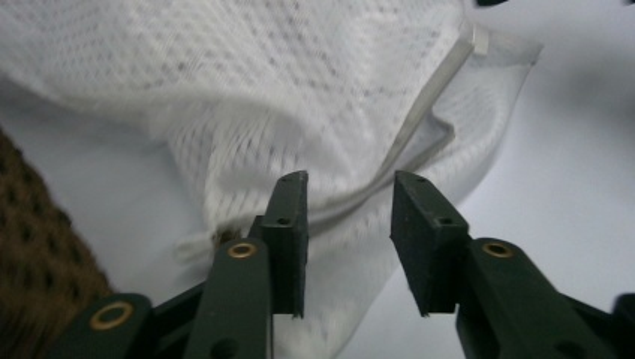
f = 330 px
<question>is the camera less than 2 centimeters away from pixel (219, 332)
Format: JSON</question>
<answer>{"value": false}</answer>
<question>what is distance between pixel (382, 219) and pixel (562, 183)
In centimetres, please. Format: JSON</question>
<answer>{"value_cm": 11.3}</answer>
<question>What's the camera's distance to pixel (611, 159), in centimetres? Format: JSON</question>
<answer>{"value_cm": 19.3}</answer>
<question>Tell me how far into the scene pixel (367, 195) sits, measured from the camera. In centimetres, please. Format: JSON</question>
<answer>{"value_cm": 16.2}</answer>
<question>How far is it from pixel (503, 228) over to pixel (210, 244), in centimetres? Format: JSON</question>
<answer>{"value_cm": 14.4}</answer>
